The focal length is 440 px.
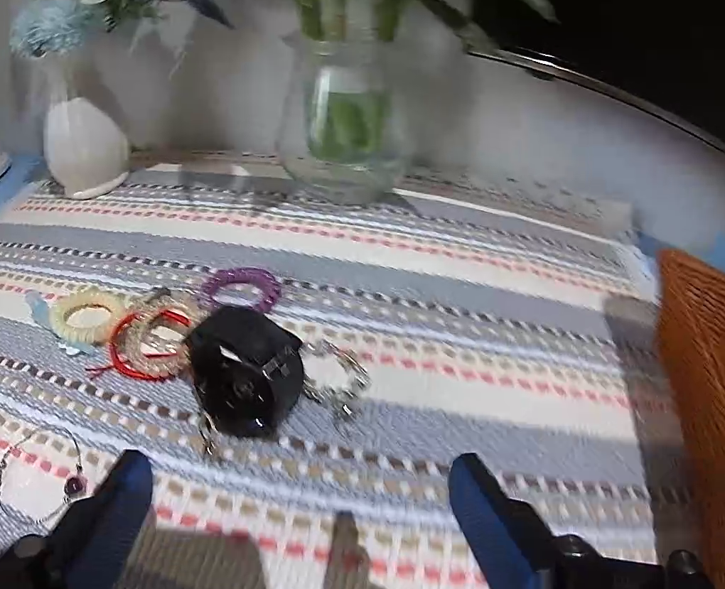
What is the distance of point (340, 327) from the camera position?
0.922 feet

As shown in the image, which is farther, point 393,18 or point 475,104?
point 475,104

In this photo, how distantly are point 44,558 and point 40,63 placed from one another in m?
0.432

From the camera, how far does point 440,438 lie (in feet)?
0.739

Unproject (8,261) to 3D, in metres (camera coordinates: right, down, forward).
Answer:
(-0.322, -0.041, 0.305)

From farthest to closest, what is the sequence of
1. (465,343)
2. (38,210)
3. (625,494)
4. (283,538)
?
(38,210) > (465,343) > (625,494) > (283,538)

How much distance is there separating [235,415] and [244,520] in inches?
2.14

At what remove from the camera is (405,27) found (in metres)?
0.378

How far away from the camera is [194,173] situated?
440 mm

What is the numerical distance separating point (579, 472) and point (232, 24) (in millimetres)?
500

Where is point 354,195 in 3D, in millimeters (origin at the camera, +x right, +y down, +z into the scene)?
(-6, -92, 400)

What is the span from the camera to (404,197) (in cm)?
42.8

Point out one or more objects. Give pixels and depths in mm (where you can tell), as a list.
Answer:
- black watch (245, 379)
- plant (345, 137): 369 mm

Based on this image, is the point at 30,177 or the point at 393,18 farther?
the point at 30,177

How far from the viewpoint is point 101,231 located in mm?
346

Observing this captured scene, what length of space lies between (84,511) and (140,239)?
31.4cm

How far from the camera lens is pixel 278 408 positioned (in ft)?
0.645

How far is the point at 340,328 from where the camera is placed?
28.1cm
